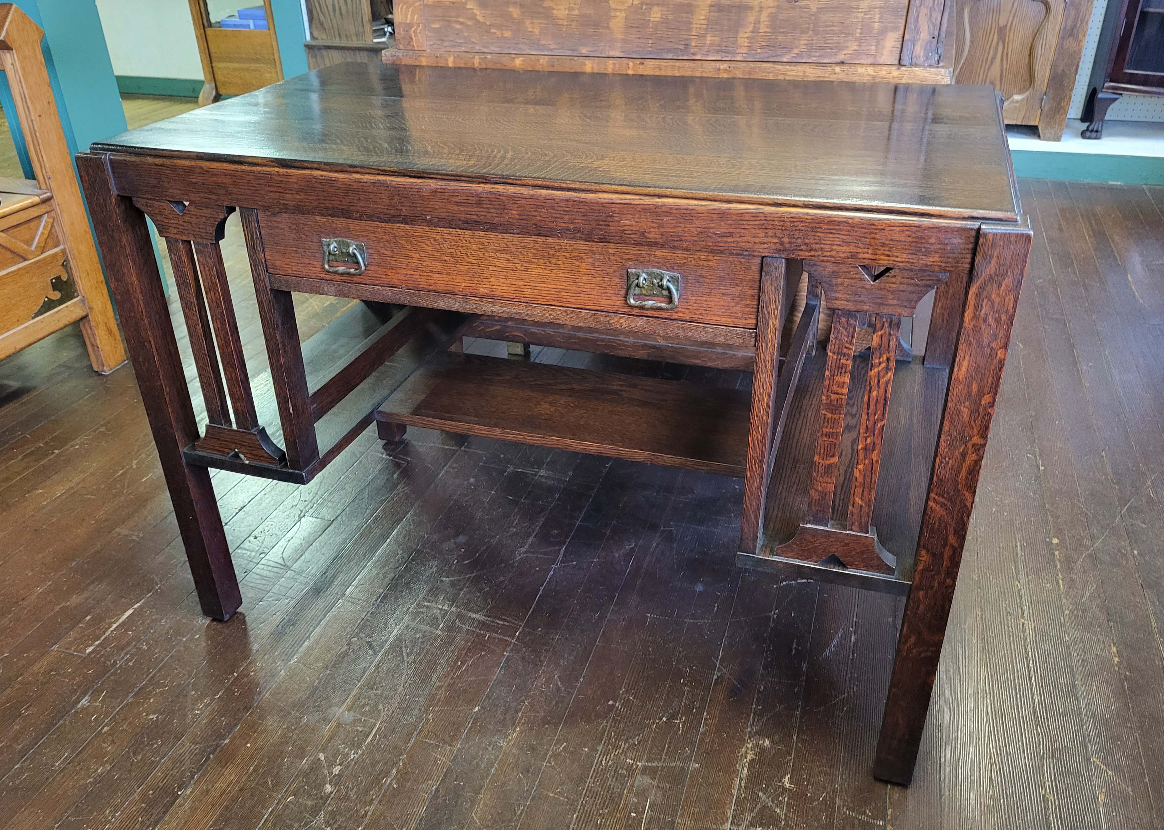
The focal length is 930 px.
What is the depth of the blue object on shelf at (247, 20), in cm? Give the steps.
Endpoints: (220, 21), (266, 20)
Physical span ≈ 26.1 cm
Apparent span = √((266 − 220)² + (21 − 20)²) = 46 px
Distance from the camera = focal length × physical span / apparent span = 930 × 26.1 / 46 = 527.7 cm
